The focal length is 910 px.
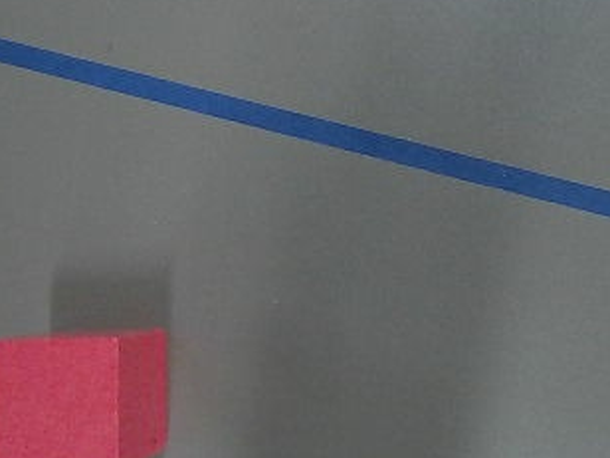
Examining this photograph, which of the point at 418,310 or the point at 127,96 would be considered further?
the point at 127,96

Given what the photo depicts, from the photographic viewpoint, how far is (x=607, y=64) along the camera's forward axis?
1.173ft

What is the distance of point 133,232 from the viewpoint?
0.395m

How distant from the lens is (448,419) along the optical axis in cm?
36.7

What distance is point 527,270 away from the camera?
362mm

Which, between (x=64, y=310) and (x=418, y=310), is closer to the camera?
(x=418, y=310)

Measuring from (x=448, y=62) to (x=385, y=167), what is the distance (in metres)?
0.051

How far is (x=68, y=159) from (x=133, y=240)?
4.6cm

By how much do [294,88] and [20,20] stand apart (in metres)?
0.125

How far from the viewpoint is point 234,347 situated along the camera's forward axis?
0.385 meters

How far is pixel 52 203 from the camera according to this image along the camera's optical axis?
402 millimetres

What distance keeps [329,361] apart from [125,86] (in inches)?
5.73

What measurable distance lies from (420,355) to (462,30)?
0.440 feet

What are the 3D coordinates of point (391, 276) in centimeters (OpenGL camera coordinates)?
(3.5, -1.9, -37.3)

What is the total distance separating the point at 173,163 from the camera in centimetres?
39.2

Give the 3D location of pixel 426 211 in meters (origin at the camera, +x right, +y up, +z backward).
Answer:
(0.050, 0.007, -0.371)

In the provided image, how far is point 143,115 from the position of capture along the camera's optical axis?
1.297 ft

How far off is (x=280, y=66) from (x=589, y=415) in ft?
0.623

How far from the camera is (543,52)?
363 millimetres

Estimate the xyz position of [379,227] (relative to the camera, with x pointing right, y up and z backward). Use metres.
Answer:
(0.031, 0.001, -0.374)
